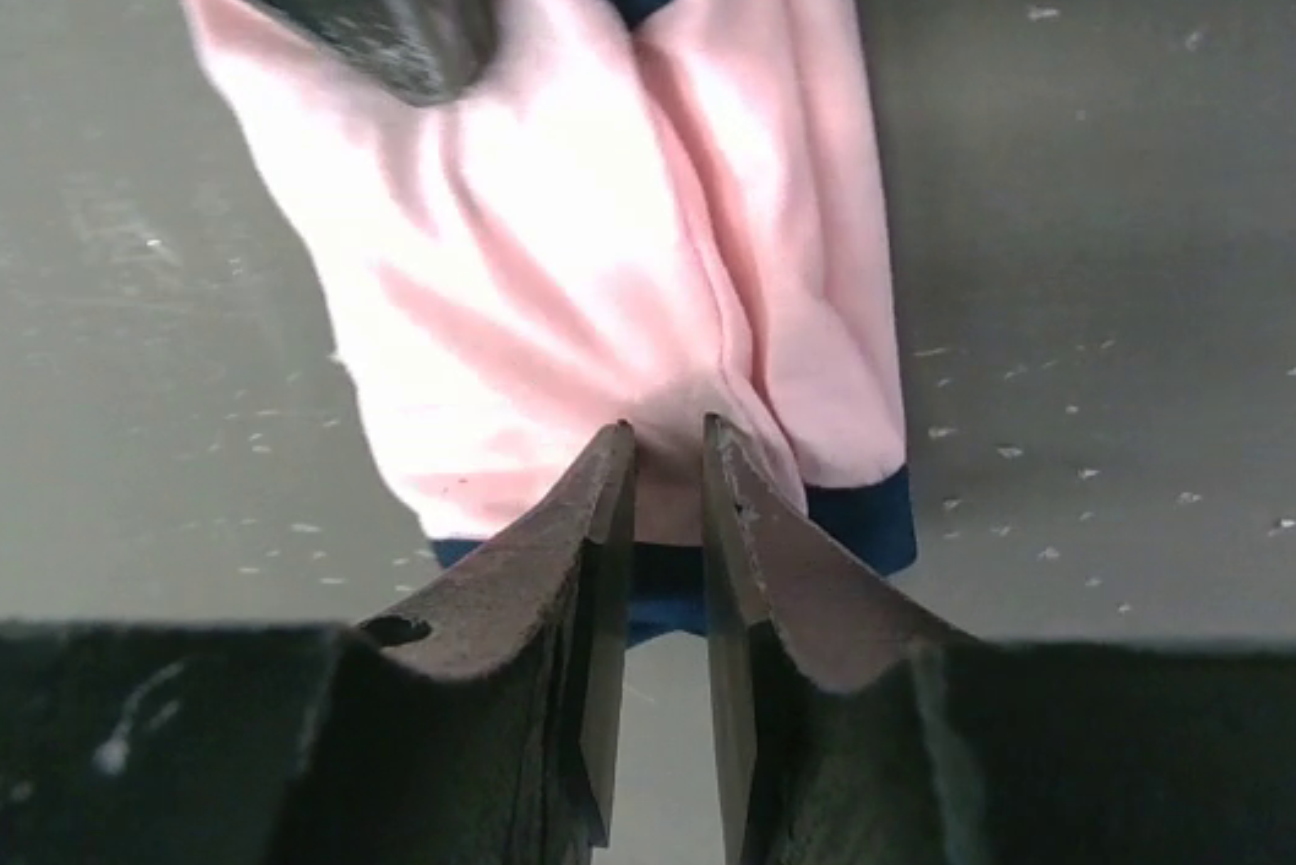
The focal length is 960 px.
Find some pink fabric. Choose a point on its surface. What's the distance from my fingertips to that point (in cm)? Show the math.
Where the fingertips would meet: pixel (669, 445), depth ~ 14.9 cm
Pink fabric: pixel (635, 231), depth ~ 12.6 cm
Forward = object depth - fingertip depth = 12.6 - 14.9 = -2.3 cm
Right of the fingertips ~ -0.4 cm
Down from the fingertips ~ -3.1 cm
Distance = sqrt(forward**2 + right**2 + down**2) = sqrt((-2.3)**2 + (-0.4)**2 + (-3.1)**2) = 3.9 cm
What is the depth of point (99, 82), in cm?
15.3
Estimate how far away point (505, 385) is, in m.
0.140
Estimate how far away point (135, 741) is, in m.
0.031
